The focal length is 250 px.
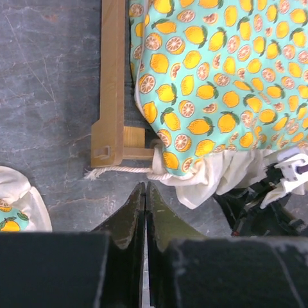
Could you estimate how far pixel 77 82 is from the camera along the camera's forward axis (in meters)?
0.36

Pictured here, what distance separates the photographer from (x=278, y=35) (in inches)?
13.69

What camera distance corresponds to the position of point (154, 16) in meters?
0.28

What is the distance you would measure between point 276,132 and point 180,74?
0.16 m

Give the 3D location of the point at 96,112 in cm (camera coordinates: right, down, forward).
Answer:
(-8.5, -6.1, 37.1)

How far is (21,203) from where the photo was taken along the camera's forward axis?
0.29 meters

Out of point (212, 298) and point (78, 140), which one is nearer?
point (212, 298)

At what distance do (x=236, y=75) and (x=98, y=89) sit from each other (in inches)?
7.75

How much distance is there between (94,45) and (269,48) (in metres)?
0.25

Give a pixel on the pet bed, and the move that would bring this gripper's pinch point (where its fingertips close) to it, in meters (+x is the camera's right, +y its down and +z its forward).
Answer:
[111, 77], offset (-0.043, -0.108, 0.140)

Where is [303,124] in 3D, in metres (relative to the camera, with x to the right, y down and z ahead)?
(0.223, -0.044, 0.376)

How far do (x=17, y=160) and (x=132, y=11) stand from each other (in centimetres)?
23.5

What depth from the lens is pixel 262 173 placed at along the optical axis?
13.61 inches

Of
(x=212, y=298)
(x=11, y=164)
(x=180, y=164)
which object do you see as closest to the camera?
(x=212, y=298)

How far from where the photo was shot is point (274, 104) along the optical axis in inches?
12.81

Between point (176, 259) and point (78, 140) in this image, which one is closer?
point (176, 259)

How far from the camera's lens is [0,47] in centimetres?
31.9

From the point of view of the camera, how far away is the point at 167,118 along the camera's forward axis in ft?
0.89
